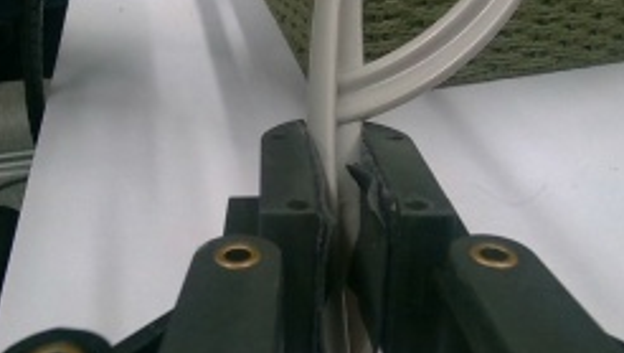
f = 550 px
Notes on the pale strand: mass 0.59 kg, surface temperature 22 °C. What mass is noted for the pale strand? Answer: 0.59 kg
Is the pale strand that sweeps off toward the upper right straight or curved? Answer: It is curved, bending up toward the upper right.
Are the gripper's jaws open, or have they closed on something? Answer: closed on something
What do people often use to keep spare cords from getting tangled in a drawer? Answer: cable ties or twist ties
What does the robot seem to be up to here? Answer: handling a pale cable-like strand
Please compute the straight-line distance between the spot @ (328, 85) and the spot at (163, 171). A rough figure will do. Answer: 207 mm
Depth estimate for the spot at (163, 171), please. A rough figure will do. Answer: 288 mm
